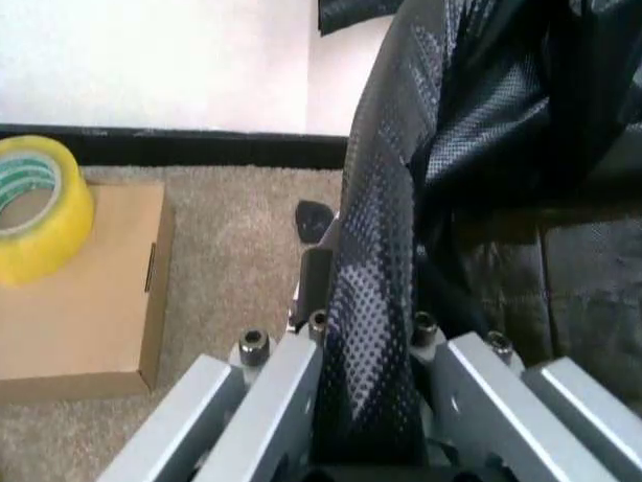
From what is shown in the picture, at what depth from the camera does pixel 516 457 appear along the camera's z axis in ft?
0.205

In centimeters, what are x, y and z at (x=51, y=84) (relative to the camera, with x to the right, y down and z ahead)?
(-33.7, -14.7, 41.9)

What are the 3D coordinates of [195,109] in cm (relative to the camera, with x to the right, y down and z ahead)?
(-17.5, -13.7, 46.7)

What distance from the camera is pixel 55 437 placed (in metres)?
0.344

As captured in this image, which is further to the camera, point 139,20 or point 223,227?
point 223,227

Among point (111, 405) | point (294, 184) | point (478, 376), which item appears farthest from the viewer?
point (294, 184)

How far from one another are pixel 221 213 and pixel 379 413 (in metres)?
0.448

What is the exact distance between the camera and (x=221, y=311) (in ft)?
1.426

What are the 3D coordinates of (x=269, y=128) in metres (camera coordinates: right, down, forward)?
(-0.078, -0.127, 0.506)

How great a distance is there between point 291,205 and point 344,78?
0.159 metres

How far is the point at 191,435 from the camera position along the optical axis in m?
0.068

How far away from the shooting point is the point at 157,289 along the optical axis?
395 mm

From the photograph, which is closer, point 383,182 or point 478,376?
point 478,376

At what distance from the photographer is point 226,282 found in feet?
1.483

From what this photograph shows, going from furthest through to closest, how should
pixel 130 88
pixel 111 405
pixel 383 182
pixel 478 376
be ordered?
1. pixel 130 88
2. pixel 111 405
3. pixel 383 182
4. pixel 478 376

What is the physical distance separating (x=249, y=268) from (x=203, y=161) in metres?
0.153

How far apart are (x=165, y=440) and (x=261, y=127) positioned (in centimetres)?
46.9

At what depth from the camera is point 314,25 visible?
418 millimetres

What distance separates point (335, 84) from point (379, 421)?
0.434 metres

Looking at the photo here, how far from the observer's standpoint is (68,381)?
1.083ft

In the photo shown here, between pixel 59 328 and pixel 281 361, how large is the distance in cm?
36.5

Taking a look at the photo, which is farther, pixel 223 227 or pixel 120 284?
pixel 223 227

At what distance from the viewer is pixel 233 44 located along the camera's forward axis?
1.356ft
